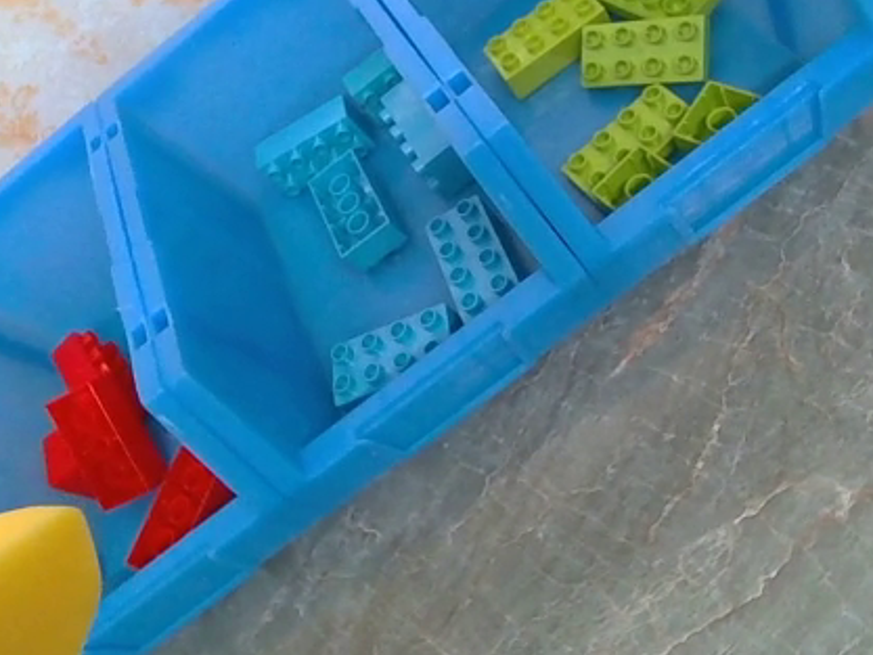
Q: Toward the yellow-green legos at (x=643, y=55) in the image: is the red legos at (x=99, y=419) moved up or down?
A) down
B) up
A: B)
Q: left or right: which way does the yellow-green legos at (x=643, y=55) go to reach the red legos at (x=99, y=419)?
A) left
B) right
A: A)
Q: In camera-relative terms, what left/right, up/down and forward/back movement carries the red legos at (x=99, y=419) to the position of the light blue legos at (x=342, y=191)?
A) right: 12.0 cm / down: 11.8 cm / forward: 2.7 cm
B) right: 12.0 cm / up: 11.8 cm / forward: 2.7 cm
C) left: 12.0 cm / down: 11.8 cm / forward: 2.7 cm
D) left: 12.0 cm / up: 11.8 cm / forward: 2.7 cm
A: B)
